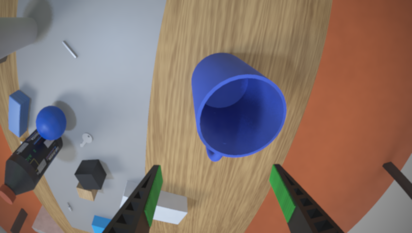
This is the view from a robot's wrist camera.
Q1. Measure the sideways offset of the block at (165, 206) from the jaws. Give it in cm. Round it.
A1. 9 cm left

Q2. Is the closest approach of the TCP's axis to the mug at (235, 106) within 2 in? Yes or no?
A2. yes

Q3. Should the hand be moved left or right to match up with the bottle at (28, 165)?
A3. left

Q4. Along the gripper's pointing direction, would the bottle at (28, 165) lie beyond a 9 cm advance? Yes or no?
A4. no

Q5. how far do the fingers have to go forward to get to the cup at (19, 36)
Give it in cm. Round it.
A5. 7 cm

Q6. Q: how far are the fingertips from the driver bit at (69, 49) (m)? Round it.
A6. 0.26 m

